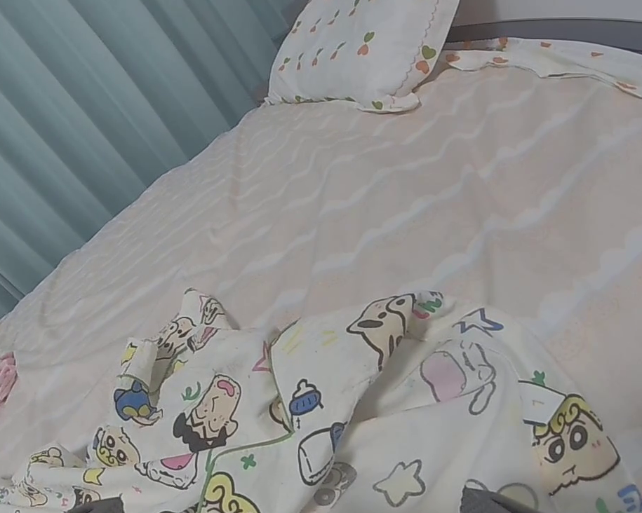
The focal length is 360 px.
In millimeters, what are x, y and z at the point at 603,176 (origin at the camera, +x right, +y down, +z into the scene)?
(212, -67, 239)

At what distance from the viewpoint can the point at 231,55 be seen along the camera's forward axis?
4.525 feet

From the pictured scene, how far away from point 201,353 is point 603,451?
0.228 m

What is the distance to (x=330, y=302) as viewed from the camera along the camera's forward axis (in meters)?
0.264

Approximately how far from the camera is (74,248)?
4.349ft

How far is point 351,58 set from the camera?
1.939 feet

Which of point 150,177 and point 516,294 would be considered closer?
point 516,294

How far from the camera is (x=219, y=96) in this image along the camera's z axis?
140.2 centimetres

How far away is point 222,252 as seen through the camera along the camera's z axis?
16.55 inches

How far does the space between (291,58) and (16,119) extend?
1062mm

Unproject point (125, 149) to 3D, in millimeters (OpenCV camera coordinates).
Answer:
(-741, -436, 1280)

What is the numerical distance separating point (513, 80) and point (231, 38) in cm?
126.9

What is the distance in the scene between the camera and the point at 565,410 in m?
0.132

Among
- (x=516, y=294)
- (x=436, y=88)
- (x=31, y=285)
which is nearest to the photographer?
(x=516, y=294)

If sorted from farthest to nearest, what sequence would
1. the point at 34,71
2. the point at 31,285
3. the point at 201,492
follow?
the point at 31,285 > the point at 34,71 > the point at 201,492

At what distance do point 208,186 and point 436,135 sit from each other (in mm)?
466

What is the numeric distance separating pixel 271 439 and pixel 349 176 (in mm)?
308

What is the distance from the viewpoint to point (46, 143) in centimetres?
114.5

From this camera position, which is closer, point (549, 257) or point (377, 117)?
point (549, 257)

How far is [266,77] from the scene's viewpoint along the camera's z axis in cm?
148.4

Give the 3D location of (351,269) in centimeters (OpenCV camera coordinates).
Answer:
(2.4, 1.0, 28.3)

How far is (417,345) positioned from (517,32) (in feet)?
2.117

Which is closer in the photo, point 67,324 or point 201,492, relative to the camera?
point 201,492
